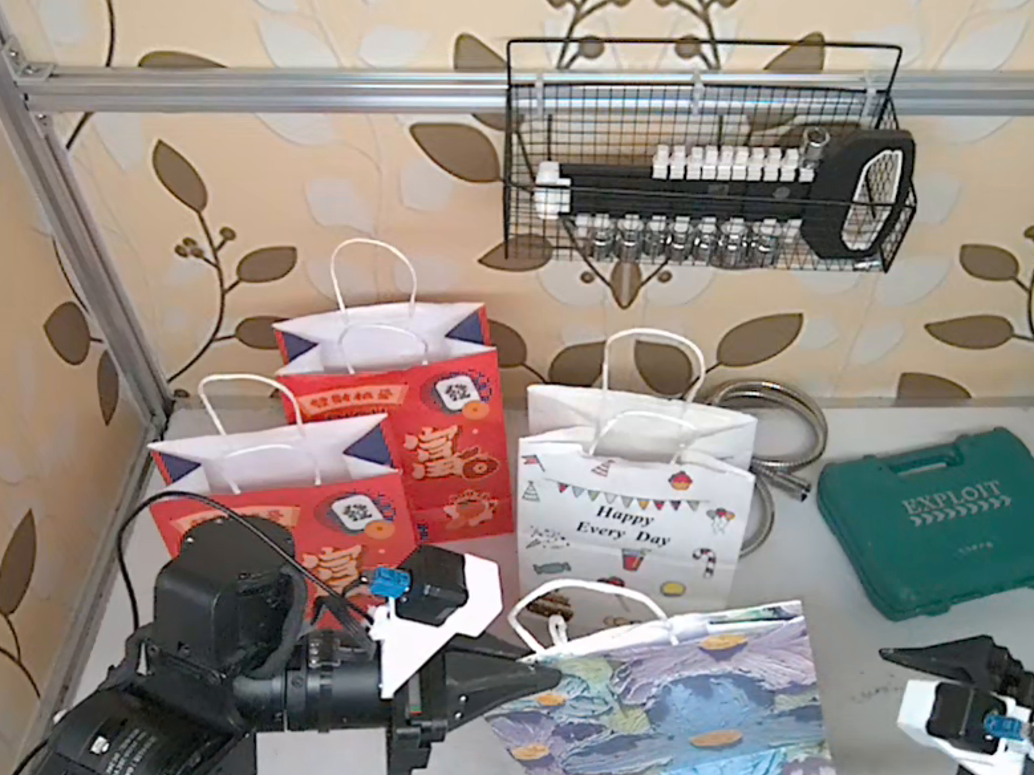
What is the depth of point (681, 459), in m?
0.83
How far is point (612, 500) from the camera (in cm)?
87.3
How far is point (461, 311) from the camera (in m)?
0.95
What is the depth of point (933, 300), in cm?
113.3
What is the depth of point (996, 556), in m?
1.02
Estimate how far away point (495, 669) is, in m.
0.55
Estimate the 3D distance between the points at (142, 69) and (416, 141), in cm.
26.4
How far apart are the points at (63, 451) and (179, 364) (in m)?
0.22
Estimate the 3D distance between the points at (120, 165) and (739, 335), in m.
0.71
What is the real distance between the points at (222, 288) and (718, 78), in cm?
60.1
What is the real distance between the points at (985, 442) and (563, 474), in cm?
55.8
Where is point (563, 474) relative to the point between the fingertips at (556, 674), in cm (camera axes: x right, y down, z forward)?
0.4, -12.8, 27.1
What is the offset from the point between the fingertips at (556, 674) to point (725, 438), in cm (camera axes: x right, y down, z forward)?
14.4, -15.8, 26.2
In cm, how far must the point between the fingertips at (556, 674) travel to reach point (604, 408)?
34.8
